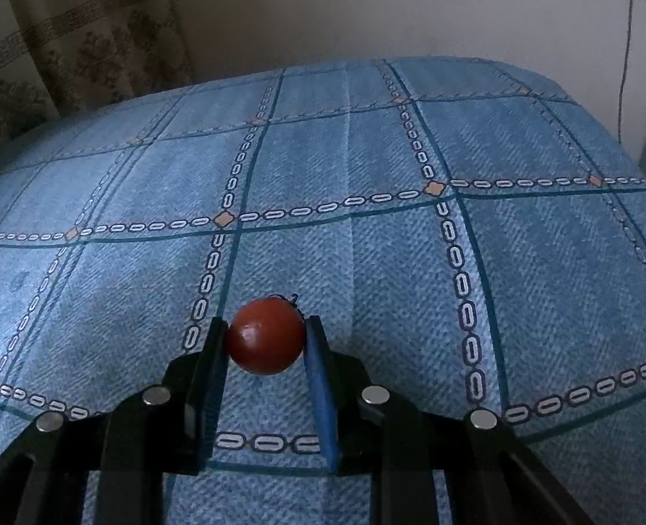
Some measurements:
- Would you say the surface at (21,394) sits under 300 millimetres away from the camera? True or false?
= True.
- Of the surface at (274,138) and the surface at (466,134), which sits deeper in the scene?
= surface at (274,138)
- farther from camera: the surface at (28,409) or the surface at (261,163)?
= surface at (261,163)
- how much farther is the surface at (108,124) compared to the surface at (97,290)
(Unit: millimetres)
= 172
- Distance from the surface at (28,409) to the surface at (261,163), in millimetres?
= 220
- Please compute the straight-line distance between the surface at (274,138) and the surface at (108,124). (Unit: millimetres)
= 248
